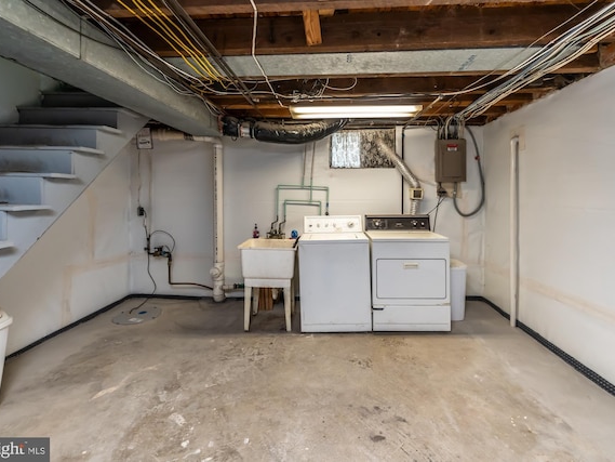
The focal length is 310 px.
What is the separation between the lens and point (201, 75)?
2.23m

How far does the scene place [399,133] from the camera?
3732mm

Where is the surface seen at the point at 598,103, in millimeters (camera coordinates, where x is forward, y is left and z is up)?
(1987, -1939, 850)

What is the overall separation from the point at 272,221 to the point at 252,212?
279 millimetres

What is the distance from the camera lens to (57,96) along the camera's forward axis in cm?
288

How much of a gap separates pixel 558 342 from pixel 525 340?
0.91 feet

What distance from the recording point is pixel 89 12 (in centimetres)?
156

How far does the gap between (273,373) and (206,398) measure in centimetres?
47

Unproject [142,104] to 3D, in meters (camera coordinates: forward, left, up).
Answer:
(2.32, 1.20, 0.92)

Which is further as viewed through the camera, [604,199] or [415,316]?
[415,316]

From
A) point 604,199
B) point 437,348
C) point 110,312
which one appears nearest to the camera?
point 604,199

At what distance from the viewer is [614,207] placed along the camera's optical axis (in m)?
1.86

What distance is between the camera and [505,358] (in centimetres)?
235

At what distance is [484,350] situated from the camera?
8.21 ft

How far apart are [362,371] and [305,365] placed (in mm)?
430

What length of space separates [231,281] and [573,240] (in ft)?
11.3

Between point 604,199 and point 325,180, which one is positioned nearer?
point 604,199

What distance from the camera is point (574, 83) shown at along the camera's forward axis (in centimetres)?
219

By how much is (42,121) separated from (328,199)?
2.79m

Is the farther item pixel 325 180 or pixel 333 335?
pixel 325 180

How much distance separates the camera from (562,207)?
232cm

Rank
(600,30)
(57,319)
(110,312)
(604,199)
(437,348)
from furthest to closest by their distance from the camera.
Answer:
(110,312) → (57,319) → (437,348) → (604,199) → (600,30)

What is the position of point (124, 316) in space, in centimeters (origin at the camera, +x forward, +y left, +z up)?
(346, 197, -92)
